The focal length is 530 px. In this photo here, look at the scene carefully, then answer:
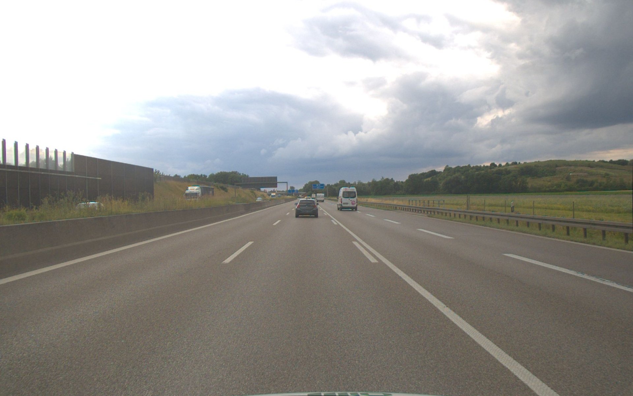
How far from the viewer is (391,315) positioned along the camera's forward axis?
23.2 feet

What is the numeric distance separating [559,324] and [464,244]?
11.6 meters

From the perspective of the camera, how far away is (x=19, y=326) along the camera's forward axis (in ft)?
21.1

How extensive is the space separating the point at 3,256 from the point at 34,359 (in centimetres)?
694

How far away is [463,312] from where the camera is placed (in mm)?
7249

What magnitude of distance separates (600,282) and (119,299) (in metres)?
8.34

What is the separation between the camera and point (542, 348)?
554 centimetres

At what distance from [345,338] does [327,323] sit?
678 millimetres

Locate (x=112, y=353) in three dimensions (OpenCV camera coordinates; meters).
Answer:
(-2.12, 1.53, 5.39)

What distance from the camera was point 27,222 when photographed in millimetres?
14810

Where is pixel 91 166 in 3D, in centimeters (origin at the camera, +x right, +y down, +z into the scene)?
(-2896, -339, 6688)

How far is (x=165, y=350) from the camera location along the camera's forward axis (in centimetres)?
542

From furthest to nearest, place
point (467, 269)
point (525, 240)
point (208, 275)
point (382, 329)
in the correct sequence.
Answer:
1. point (525, 240)
2. point (467, 269)
3. point (208, 275)
4. point (382, 329)

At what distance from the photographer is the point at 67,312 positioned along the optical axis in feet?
23.9

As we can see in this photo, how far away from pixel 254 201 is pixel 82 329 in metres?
60.9

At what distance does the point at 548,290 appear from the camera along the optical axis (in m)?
8.97

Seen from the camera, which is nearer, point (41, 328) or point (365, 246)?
point (41, 328)

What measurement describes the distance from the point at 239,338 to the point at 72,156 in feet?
208

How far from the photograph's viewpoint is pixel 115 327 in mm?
6426

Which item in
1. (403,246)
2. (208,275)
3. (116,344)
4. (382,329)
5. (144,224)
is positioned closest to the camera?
(116,344)

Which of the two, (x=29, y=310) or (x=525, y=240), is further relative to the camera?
(x=525, y=240)

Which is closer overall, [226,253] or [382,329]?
[382,329]

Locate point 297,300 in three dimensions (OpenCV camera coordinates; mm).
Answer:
(-366, 1528, 8111)
